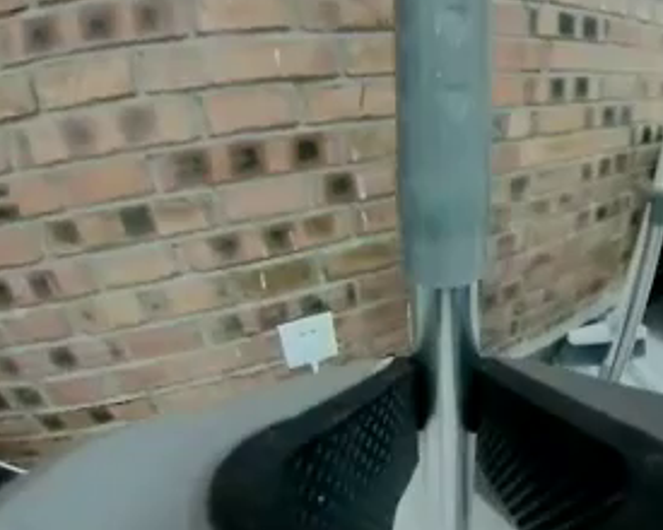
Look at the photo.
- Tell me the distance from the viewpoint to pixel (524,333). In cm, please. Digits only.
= 80.9
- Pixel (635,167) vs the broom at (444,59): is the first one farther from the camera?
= Yes.
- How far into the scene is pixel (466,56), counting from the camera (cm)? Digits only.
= 7.2
